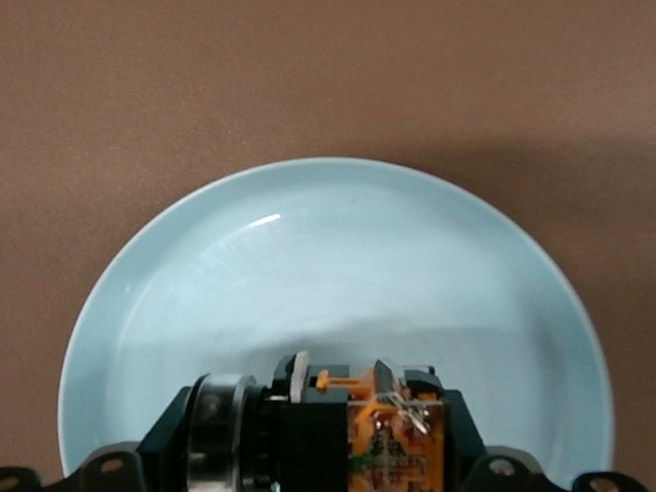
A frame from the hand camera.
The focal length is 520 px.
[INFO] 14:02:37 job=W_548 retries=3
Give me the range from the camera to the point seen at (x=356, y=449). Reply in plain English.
The picture puts the point seen at (x=356, y=449) at a depth of 12.5 centimetres.

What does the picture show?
An empty pale blue plate sits on a brown surface, with part of a black and orange gripper mechanism in front of it.

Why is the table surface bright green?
The surface isn't green; it's brown.

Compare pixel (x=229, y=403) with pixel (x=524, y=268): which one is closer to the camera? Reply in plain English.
Pixel (x=229, y=403) and pixel (x=524, y=268) differ in depth, and the closer of them is pixel (x=229, y=403).

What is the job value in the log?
The job value is W_548.

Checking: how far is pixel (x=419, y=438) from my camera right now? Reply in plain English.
The range from the camera to pixel (x=419, y=438) is 12.4 centimetres.

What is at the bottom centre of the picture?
It's part of the gripper, a black mechanism with a see-through orange section.

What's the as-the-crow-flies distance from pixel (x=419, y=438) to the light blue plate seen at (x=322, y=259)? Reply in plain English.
The vector from pixel (x=419, y=438) to the light blue plate seen at (x=322, y=259) has a length of 7.4 centimetres.

